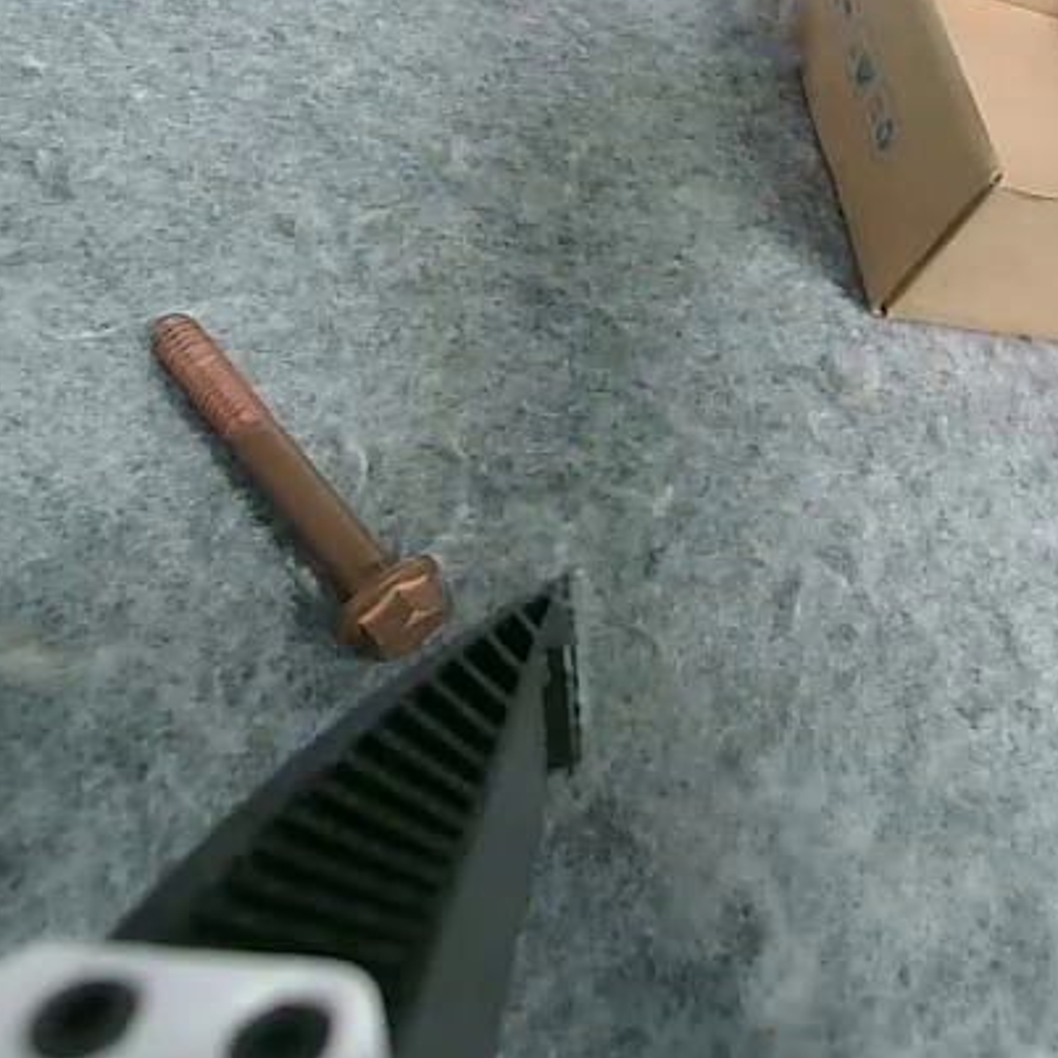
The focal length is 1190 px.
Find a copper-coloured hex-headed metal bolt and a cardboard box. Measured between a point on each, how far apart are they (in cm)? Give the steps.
Copper-coloured hex-headed metal bolt: at (393, 598), depth ≈ 19.5 cm
Cardboard box: at (982, 51), depth ≈ 38.7 cm
Difference in the image plane ≈ 21.2 cm
Depth difference = 38.7 − 19.5 = 19.2 cm
Total distance = √(difference in the image plane² + depth difference²) = √(21.2² + 19.2²) = 28.6 cm
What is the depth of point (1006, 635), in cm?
26.1
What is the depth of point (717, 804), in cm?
21.3
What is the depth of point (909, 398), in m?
0.288
